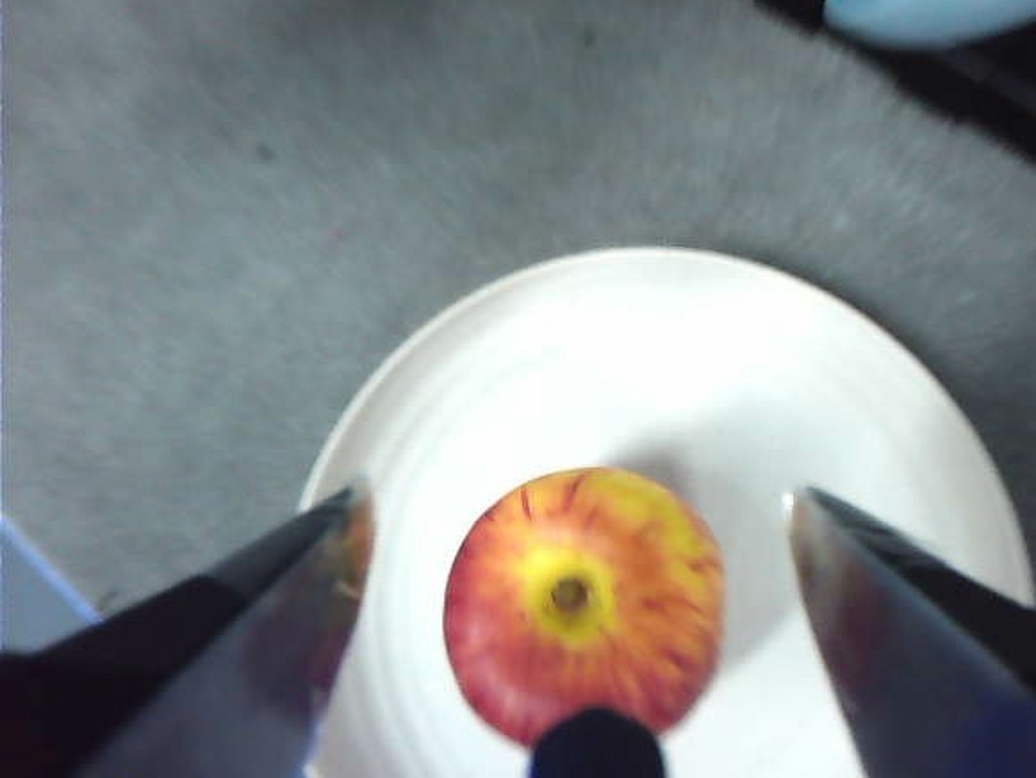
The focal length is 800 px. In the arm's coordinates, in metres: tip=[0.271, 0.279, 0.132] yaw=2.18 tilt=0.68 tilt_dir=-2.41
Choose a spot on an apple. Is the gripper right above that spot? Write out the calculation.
Apple: at (583, 600)
Going straight down, the gripper lands at: (604, 527)
Gap right in the picture ≈ -0.004 m
Gap up in the picture ≈ -0.015 m
Picture right, in the arm's axes = (cos(yaw), sin(yaw)) = (cos(2.18), sin(2.18)) = (-0.572, 0.820)
Picture up, in the arm's axes = (-sin(yaw), cos(yaw)) = (-0.820, -0.572)
Move = gap right * picture right + gap up * picture up = -0.004 * (-0.572, 0.820) + (-0.015) * (-0.820, -0.572) = (0.015, 0.005) m
Target = tip + move = (0.271, 0.279) + (0.015, 0.005) = (0.286, 0.284) m
Length of the move = sqrt(0.015^2 + 0.005^2) = 0.016 m
Lined up (within 0.02 m)? 0.016 < 0.02, so yes
